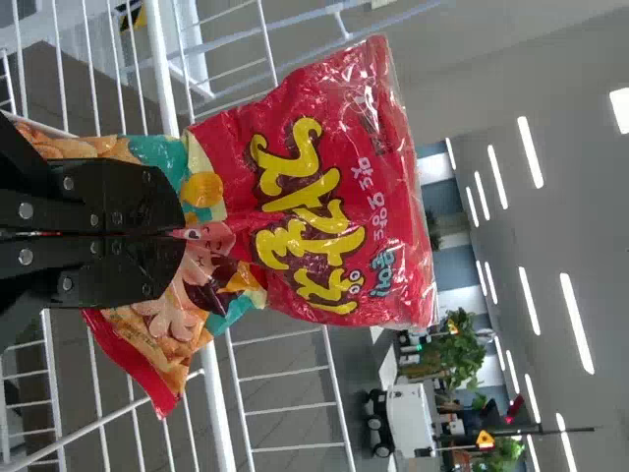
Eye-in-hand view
What's the depth of pixel (37, 79) in this frame? [inches] Answer: 16.5 inches, roughly.
What's the depth of pixel (381, 392) in this frame? [inches] Answer: 181.3 inches, roughly.
What's the depth of pixel (378, 181) in this frame? [inches] Answer: 7.8 inches, roughly.
What's the depth of pixel (28, 432) in this frame? [inches] Answer: 13.9 inches, roughly.
What's the depth of pixel (318, 228) in this frame? [inches] Answer: 7.5 inches, roughly.
What's the depth of pixel (166, 21) in this frame? [inches] Answer: 49.4 inches, roughly.
